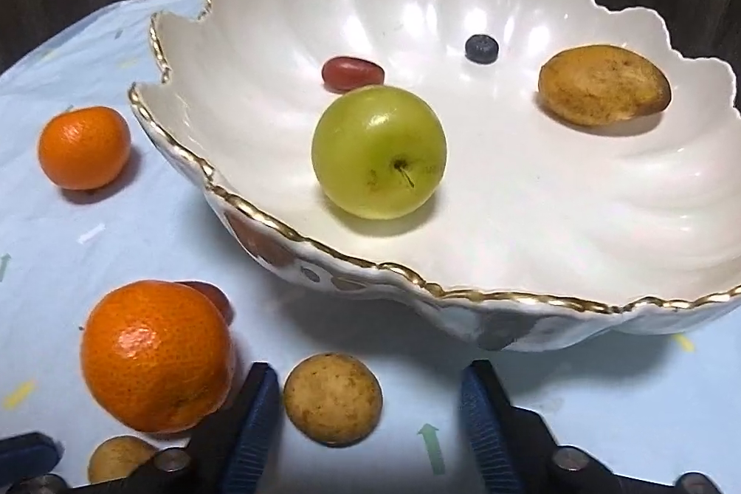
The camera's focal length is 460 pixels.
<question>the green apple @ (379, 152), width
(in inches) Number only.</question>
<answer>1.9</answer>
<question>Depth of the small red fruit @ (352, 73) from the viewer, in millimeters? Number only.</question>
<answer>223</answer>
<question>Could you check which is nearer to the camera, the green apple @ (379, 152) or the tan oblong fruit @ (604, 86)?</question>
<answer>green apple</answer>
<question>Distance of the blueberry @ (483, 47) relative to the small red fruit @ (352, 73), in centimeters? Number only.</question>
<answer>9.5</answer>
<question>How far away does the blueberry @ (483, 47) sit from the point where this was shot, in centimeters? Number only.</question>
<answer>25.9</answer>
